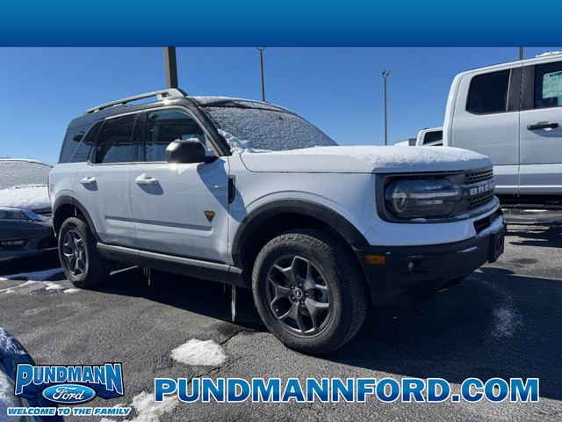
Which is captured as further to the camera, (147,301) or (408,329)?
(147,301)

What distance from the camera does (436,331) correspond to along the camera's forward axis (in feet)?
8.99

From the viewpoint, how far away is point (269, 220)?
104 inches

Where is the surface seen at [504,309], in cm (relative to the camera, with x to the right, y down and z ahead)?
(179, 78, 308)

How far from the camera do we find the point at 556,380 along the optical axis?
6.89 feet

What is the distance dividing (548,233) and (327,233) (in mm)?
5252

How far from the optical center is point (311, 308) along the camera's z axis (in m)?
2.42

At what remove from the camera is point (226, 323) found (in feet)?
10.0

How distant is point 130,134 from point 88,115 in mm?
1033

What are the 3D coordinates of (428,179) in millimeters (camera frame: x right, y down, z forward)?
(868, -184, 2270)

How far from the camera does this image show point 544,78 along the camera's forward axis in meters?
4.82

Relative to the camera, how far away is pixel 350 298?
225 centimetres

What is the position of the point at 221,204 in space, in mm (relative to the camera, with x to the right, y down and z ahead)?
(-429, -48, 2783)

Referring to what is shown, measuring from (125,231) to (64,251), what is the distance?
1258mm

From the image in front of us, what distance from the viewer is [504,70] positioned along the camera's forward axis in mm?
5098

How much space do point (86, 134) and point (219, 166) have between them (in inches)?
87.6

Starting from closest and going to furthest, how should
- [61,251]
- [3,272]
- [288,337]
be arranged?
[288,337] < [61,251] < [3,272]

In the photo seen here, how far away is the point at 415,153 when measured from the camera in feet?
7.91

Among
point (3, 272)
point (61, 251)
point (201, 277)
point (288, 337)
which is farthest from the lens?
point (3, 272)

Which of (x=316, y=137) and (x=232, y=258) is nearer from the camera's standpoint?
(x=232, y=258)

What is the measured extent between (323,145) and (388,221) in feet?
5.38

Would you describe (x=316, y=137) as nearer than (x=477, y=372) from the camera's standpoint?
No

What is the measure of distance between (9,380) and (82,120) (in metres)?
3.77
